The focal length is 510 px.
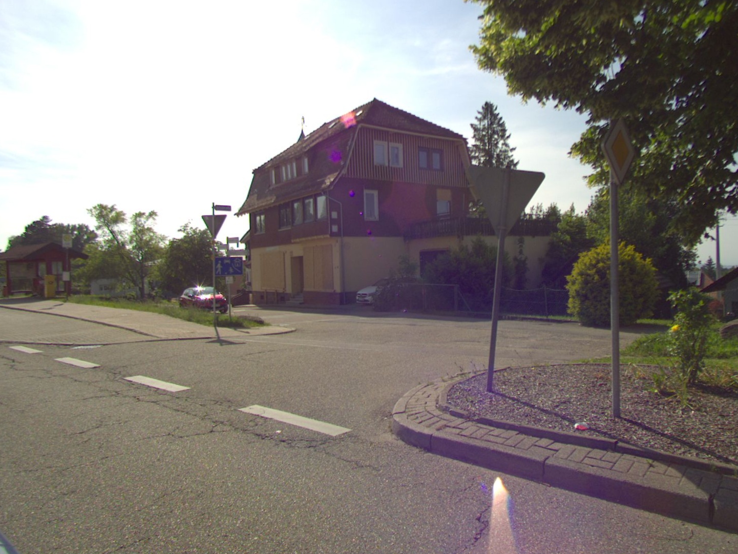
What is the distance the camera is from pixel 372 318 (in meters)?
22.1

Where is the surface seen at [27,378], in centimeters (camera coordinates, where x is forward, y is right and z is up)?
(819, -534, -155)

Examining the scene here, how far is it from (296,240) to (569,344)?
23.3m

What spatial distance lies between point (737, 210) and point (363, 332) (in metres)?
12.1

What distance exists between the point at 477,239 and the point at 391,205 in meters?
7.29

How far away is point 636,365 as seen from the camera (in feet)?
25.7

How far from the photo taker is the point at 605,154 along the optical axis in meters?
4.85

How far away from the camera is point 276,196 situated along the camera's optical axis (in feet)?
119

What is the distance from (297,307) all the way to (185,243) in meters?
23.2

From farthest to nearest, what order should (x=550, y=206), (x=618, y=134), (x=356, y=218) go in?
1. (x=550, y=206)
2. (x=356, y=218)
3. (x=618, y=134)

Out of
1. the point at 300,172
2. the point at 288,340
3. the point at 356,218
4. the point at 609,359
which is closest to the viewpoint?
the point at 609,359

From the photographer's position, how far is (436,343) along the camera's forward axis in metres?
12.6

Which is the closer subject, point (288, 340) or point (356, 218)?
point (288, 340)

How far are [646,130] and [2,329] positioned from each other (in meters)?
18.7

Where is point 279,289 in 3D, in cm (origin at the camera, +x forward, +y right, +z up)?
(3656, -633, -84)

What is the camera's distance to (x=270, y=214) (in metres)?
37.4

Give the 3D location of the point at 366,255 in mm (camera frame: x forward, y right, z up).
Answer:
(30722, -127, 1269)

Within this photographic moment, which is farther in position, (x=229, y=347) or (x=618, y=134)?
(x=229, y=347)

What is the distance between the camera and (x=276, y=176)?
3711cm

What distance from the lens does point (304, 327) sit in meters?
19.3

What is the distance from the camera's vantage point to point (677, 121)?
3.91 meters

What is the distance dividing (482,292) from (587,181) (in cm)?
1924

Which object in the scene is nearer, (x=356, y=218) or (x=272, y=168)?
(x=356, y=218)
